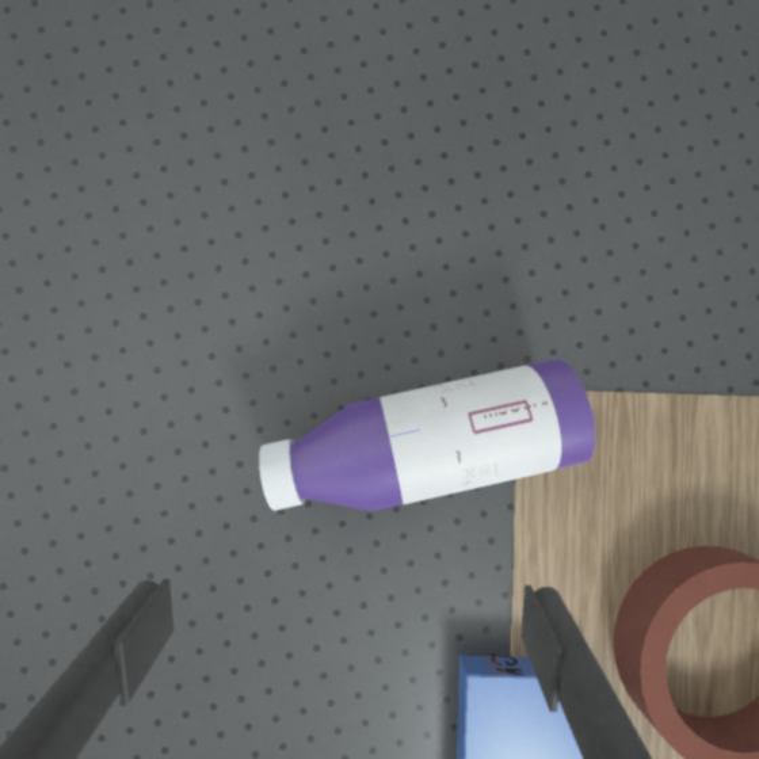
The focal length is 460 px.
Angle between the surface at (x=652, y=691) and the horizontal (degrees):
0 degrees
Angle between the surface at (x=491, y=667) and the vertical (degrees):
0 degrees
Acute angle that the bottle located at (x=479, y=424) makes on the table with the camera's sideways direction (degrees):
12 degrees
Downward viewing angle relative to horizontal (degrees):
88 degrees
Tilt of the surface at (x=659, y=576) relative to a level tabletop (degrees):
90 degrees
